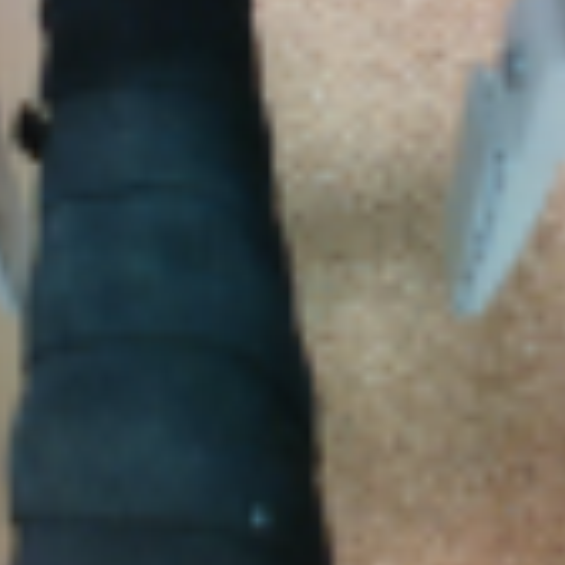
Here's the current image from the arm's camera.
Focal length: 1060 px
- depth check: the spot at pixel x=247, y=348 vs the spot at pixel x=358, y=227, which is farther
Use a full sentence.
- When the spot at pixel x=247, y=348 and the spot at pixel x=358, y=227 are compared by camera distance, the farther is the spot at pixel x=358, y=227.
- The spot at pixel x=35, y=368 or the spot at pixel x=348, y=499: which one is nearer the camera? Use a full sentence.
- Out of the spot at pixel x=35, y=368 and the spot at pixel x=348, y=499, closest to the camera is the spot at pixel x=35, y=368.
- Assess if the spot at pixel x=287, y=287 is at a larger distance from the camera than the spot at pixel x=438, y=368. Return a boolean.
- False
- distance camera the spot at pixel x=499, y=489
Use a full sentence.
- The distance between the lens and the spot at pixel x=499, y=489 is 253 millimeters.
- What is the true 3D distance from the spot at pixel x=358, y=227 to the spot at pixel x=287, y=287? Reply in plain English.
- Straight-line distance, the spot at pixel x=358, y=227 to the spot at pixel x=287, y=287: 196 millimeters.
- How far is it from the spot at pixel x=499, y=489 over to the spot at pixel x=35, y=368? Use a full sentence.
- Measured point to point, the spot at pixel x=499, y=489 and the spot at pixel x=35, y=368 are 171 millimeters apart.
